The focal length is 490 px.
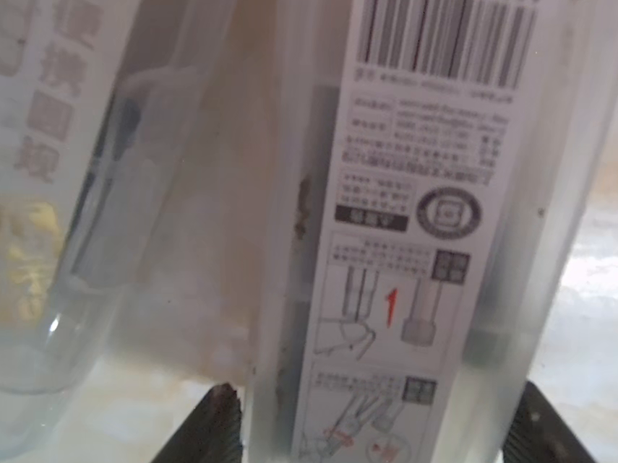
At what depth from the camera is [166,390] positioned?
0.113 metres

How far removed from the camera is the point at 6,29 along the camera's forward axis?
6.7cm

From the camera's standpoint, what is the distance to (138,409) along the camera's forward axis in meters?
0.117

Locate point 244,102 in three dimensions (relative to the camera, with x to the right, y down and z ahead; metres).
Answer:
(-0.010, -0.020, 0.078)

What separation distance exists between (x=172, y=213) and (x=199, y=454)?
0.036m

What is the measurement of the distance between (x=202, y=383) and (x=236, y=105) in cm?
5.9

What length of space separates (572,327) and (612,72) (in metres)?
0.048

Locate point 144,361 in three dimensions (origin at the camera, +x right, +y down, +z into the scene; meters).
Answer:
(-0.033, 0.024, 0.109)

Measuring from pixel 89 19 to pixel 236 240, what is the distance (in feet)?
0.137

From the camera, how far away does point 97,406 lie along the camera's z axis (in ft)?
0.388

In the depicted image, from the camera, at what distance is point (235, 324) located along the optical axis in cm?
10.0

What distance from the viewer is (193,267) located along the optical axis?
0.311 ft

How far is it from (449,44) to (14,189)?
6.3cm

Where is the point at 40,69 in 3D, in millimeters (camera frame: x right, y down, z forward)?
(-36, -21, 67)

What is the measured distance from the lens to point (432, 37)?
58 mm

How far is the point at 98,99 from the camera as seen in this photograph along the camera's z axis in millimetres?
64

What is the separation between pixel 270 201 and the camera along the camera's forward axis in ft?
0.279
